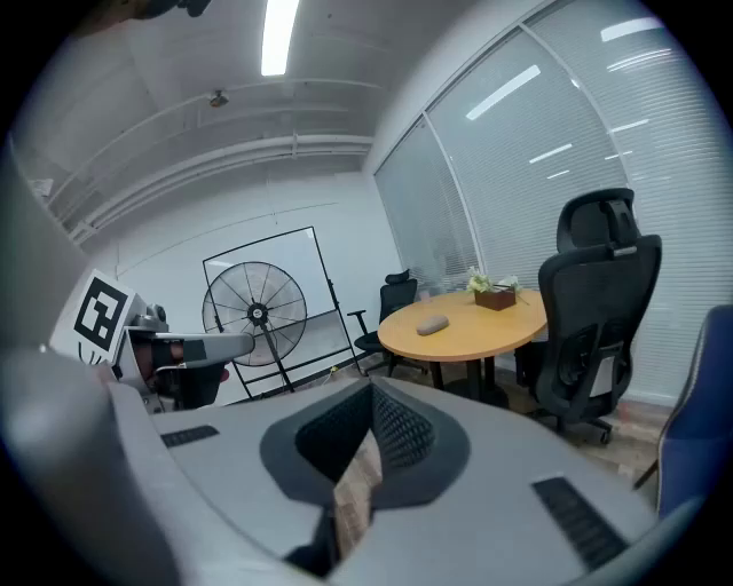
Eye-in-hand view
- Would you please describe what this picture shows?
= A wide-angle view from a gripper shows an office room with a round wooden table, black office chairs, a large standing fan and a whiteboard beside a glass partition with blinds.
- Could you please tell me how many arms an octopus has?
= An octopus has eight arms.
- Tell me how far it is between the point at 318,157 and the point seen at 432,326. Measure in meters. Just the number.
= 2.63
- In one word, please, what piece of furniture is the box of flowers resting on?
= Table
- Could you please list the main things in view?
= Table, office chairs, fan, whiteboard, flowers, gripper
